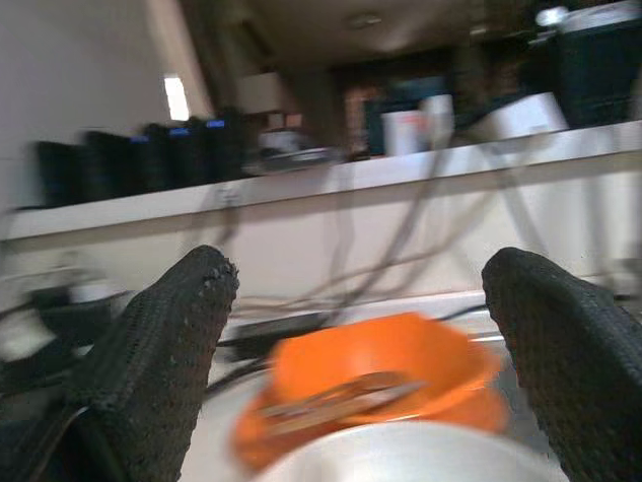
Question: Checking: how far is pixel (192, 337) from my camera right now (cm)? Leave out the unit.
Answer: 7.6

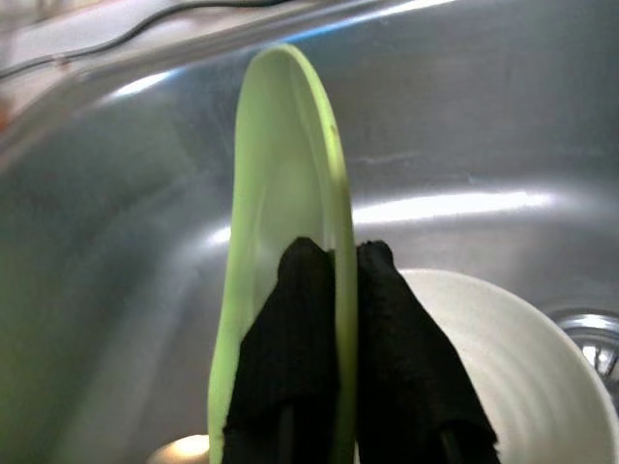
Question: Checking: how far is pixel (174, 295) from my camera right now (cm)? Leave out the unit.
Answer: 34.1

